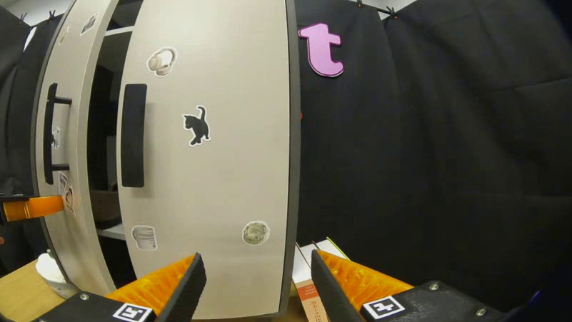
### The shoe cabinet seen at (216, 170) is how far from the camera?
30.7 centimetres.

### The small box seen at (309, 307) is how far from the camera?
43.4 centimetres.

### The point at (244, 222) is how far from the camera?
32.5 centimetres.

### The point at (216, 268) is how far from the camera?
32.3 centimetres.

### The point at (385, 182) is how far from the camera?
100.4 centimetres.

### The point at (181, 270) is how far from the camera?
12.1 centimetres.

